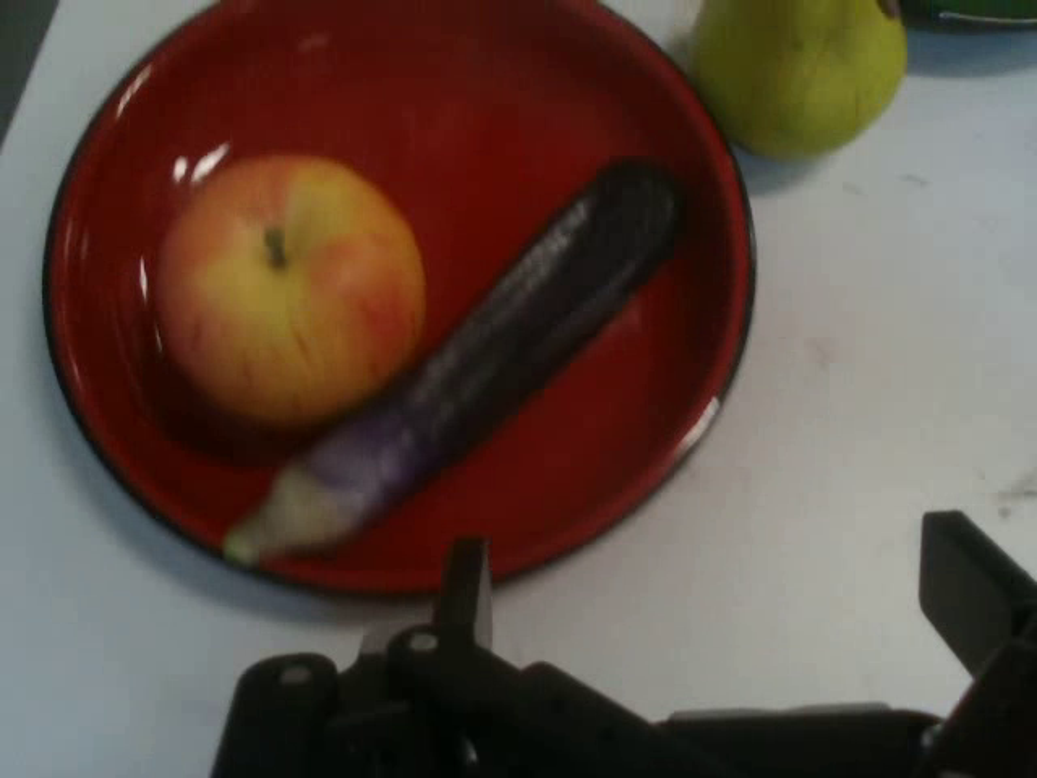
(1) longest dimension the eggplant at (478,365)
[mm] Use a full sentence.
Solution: Along its longest axis, the eggplant at (478,365) measures 190 mm.
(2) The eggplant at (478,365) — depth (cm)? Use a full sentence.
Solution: Looking through the camera, the eggplant at (478,365) is about 32.4 cm away.
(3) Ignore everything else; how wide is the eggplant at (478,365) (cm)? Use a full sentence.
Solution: The eggplant at (478,365) is approximately 3.2 cm in width.
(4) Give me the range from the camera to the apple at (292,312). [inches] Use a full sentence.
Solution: The depth of the apple at (292,312) is 11.2 in.
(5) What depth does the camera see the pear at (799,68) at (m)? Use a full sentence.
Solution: The estimated depth of the pear at (799,68) from the camera is 0.338 m.
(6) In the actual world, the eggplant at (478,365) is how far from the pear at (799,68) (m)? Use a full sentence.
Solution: Going straight from the eggplant at (478,365) to the pear at (799,68) covers 0.150 m.
